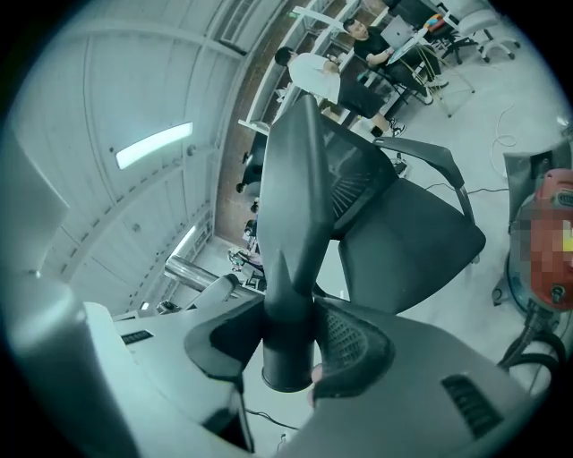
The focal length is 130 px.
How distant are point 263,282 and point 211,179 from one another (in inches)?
127.45

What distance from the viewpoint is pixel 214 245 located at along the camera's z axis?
5.229 m

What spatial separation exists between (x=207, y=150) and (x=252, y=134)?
107.0 cm

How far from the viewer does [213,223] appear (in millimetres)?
4788

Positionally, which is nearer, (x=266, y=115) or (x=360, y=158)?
(x=360, y=158)

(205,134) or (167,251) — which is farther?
(167,251)

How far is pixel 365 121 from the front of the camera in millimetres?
1446

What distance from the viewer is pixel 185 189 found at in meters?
2.648

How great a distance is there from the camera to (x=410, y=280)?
1.045 feet

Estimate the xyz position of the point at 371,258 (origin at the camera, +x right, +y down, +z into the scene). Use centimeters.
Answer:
(32.8, 11.0, 50.0)

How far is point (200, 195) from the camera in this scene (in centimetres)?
358.3

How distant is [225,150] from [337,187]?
11.229ft

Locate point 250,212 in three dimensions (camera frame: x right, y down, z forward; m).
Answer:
(-1.241, -0.604, 4.077)

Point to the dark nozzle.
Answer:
(295, 241)

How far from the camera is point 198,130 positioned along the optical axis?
2.048 meters

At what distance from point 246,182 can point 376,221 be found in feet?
9.529

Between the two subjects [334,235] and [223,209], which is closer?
[334,235]

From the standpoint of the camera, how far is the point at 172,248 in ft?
9.772
